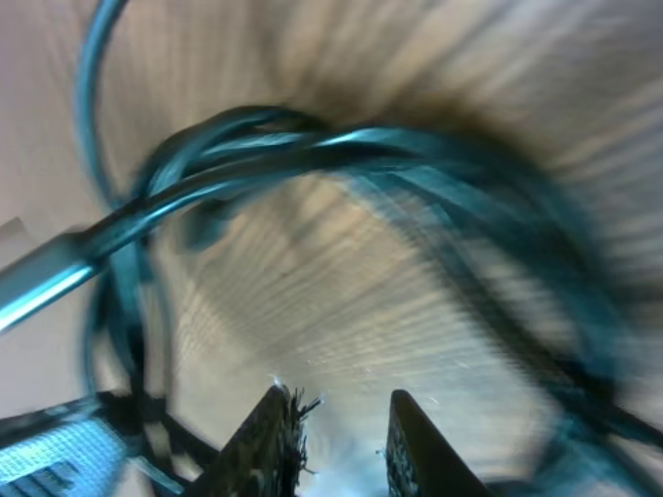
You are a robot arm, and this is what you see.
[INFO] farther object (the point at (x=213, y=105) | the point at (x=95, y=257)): point at (x=213, y=105)
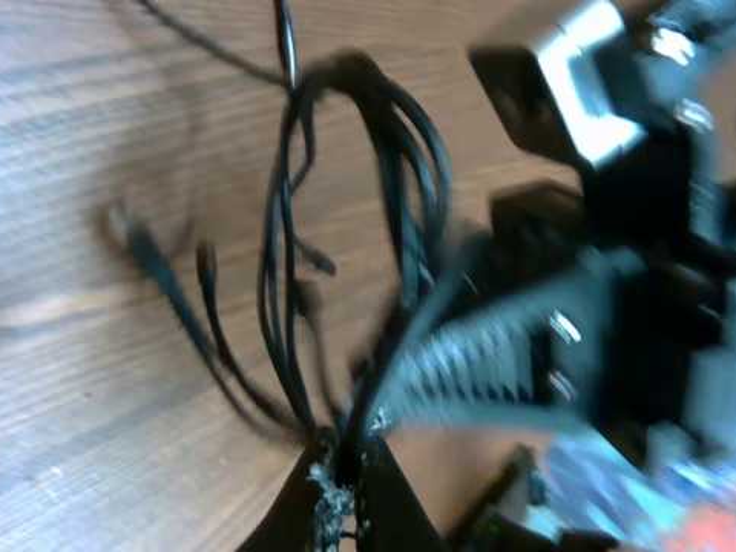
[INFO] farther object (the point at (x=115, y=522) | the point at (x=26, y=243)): point at (x=115, y=522)
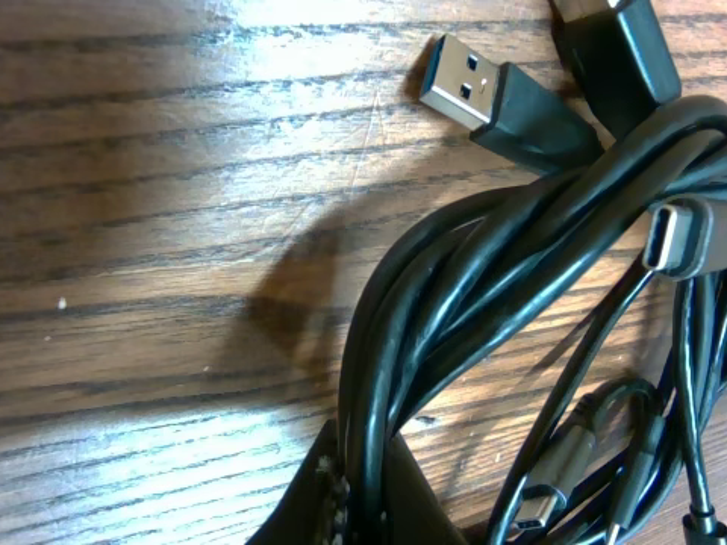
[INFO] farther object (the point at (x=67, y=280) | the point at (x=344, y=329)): point at (x=344, y=329)
